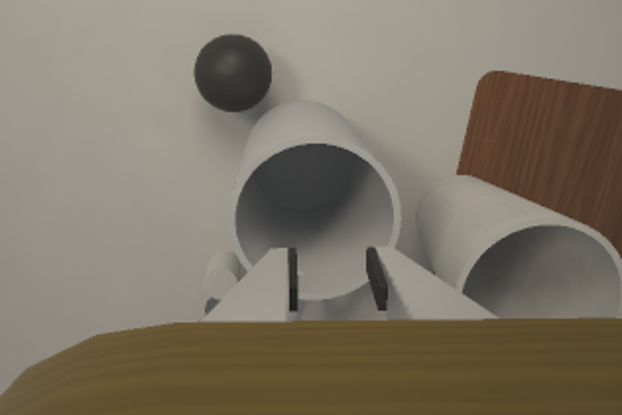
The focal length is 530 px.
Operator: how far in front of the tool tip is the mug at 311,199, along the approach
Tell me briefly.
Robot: 19.7 centimeters from the fingertips.
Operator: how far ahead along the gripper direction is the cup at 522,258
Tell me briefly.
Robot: About 16.0 centimeters, forward only.
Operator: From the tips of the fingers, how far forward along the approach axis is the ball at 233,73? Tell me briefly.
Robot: Still 16.2 centimeters.
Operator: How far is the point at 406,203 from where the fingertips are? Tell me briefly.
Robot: Around 22.2 centimeters, I'd say.
